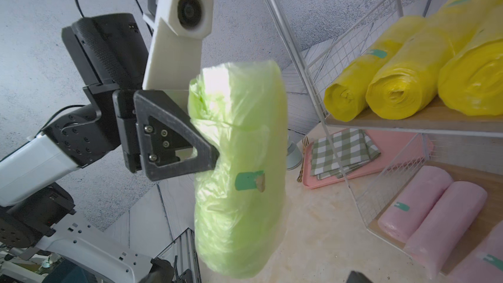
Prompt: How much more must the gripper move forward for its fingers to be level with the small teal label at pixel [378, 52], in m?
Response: 0.18 metres

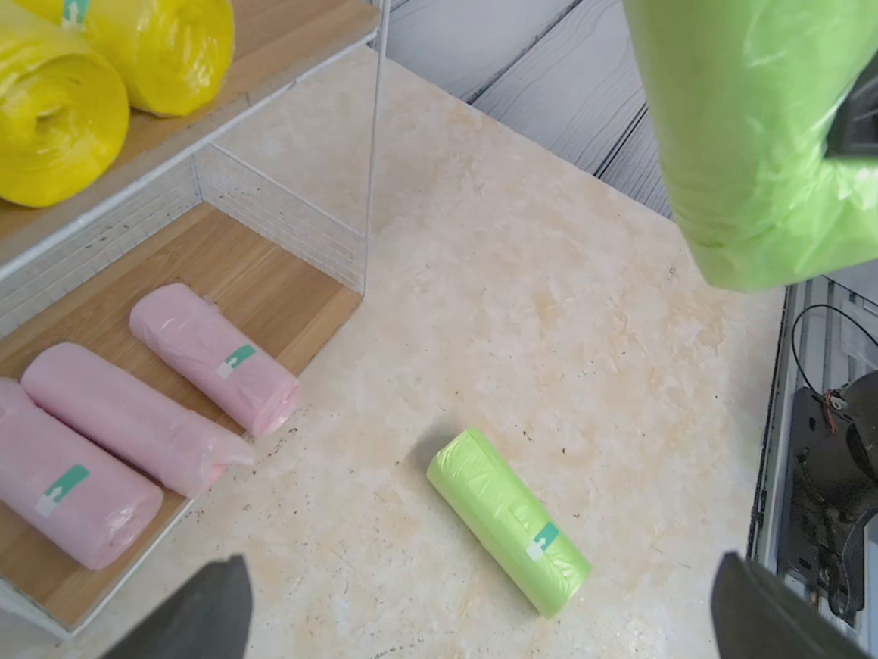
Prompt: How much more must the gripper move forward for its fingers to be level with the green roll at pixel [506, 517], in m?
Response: 0.19 metres

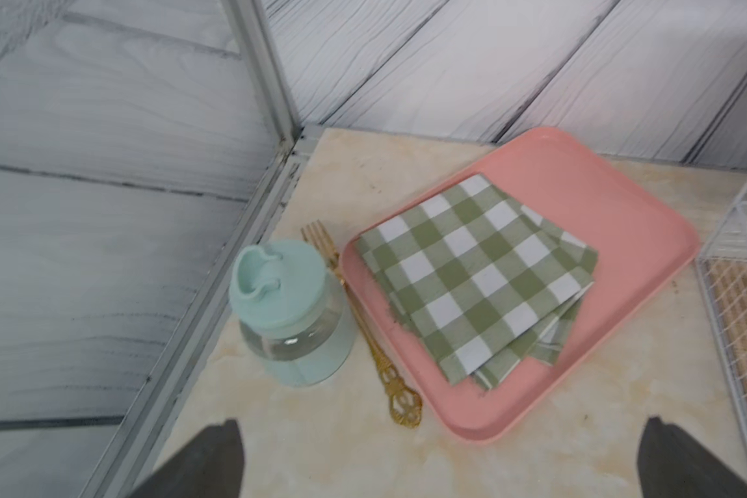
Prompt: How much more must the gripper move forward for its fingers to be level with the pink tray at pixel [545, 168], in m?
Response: 0.39 metres

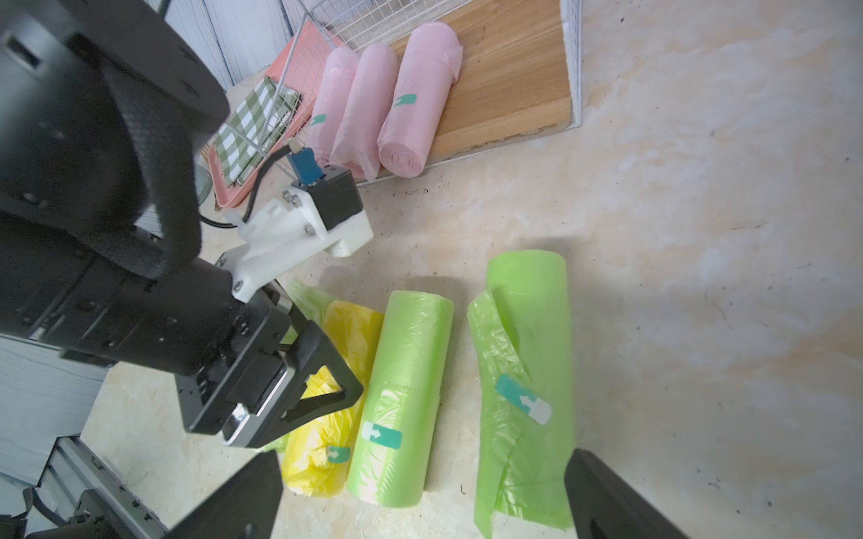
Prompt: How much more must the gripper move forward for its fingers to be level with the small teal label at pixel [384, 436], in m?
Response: 0.07 metres

